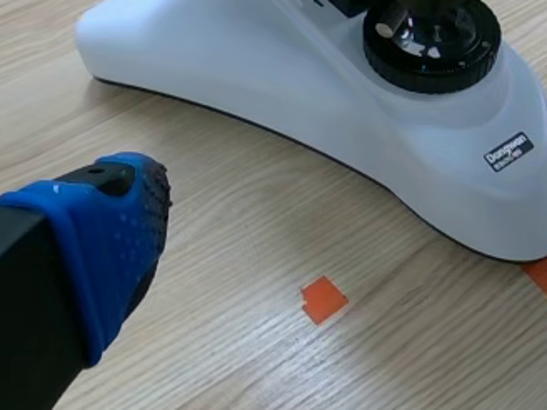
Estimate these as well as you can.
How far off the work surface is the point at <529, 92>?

2.4 inches.

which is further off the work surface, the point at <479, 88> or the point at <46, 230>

The point at <46, 230>.

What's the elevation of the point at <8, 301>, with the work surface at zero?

8.8 inches.

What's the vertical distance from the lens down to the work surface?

11.7 inches.

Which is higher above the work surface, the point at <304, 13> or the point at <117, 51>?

The point at <304, 13>.

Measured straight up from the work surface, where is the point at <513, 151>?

2.2 inches.

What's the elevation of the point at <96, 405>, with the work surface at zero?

0.0 inches.

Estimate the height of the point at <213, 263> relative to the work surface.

0.0 inches.

